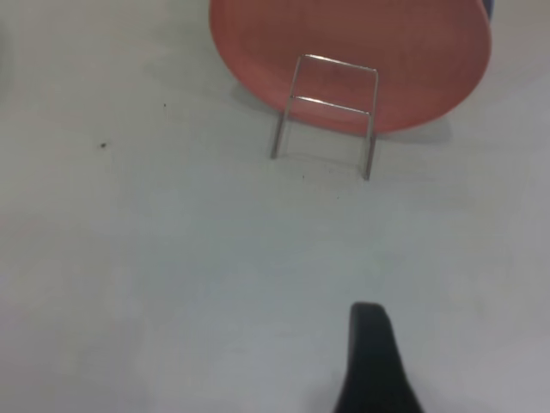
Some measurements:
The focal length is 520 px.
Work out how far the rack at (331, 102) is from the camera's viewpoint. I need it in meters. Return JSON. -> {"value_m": 0.459}
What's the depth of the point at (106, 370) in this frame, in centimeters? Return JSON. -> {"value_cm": 41.0}
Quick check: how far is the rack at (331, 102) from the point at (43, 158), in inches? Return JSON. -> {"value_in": 10.3}
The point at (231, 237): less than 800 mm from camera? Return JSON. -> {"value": true}
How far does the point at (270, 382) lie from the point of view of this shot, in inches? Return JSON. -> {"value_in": 15.9}
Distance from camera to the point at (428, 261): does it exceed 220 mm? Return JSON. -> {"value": true}
